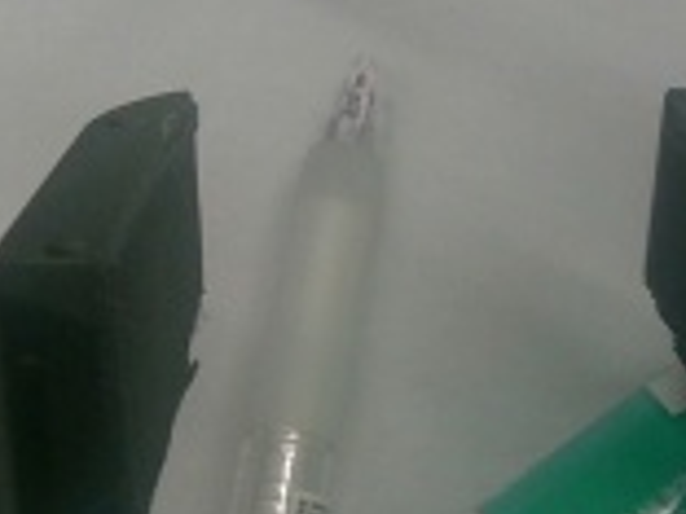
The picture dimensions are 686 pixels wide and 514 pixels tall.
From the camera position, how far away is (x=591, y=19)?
144 mm

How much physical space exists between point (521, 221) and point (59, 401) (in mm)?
77

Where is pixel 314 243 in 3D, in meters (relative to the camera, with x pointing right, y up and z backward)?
(-0.004, 0.002, -0.132)

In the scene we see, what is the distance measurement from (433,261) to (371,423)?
24 millimetres

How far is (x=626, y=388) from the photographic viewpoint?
12.4 centimetres

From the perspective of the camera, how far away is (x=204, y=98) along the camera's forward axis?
0.14 metres

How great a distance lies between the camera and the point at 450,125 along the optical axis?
5.48 inches

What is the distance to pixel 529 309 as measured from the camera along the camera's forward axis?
128 mm

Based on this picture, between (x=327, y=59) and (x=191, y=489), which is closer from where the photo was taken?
(x=191, y=489)

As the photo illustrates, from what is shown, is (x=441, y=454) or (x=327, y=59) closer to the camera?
(x=441, y=454)

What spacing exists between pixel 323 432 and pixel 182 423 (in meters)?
0.02

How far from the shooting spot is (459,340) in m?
0.13

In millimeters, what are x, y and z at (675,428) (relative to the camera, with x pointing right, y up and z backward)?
(34, -17, -98)

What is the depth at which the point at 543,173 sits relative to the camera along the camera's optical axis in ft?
0.44

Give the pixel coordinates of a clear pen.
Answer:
(310, 388)

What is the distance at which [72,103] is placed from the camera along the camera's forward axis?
146 millimetres
